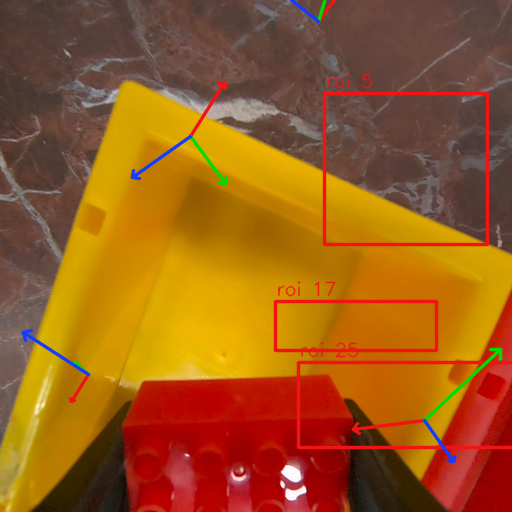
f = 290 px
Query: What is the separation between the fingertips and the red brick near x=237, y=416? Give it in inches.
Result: ~1.3 in
